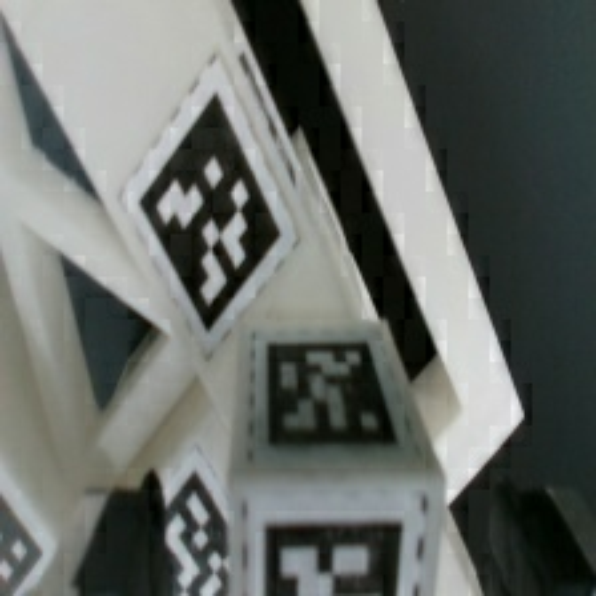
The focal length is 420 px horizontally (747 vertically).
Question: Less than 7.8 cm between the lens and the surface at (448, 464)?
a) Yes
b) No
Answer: b) No

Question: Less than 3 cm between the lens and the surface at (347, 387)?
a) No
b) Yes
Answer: a) No

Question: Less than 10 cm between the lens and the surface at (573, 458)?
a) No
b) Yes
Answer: a) No

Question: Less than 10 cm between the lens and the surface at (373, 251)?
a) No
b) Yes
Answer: a) No

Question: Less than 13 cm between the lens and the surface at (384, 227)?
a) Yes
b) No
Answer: b) No

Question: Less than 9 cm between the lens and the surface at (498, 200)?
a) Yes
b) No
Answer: b) No

